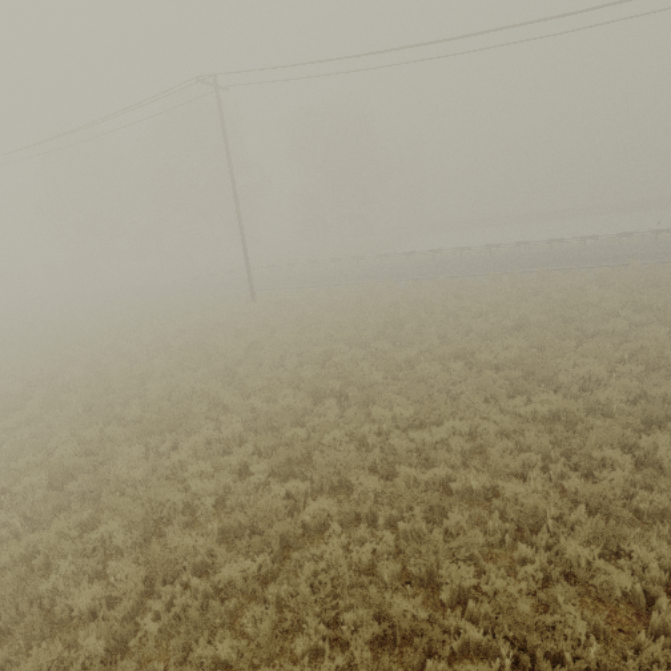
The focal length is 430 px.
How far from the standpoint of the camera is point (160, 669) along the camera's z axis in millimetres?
4875

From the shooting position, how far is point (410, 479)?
7.33 meters

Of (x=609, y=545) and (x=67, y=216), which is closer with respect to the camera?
(x=609, y=545)

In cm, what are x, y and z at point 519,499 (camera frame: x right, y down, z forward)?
(288, 260, 695)

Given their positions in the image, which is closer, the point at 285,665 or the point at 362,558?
the point at 285,665

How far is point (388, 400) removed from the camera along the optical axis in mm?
11126

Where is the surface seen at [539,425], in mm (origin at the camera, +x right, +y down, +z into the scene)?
(4249, 1897, 9301)

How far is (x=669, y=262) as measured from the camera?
23.2 m

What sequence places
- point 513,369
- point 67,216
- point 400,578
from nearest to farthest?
point 400,578
point 513,369
point 67,216

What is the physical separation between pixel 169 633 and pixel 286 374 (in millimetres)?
7791

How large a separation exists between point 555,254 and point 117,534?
2917 cm

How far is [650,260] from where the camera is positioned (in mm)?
24091

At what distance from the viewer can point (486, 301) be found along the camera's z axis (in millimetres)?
20037

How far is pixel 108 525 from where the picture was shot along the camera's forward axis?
7579 mm

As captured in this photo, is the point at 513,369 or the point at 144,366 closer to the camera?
the point at 513,369

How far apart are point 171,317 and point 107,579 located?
733 inches

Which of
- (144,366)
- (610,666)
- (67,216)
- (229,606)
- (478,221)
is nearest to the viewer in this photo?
(610,666)

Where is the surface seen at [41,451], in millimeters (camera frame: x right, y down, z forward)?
(-7447, 2952, 10170)

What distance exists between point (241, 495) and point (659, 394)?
9173mm

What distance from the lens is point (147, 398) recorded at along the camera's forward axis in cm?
1195

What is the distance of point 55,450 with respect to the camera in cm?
1047
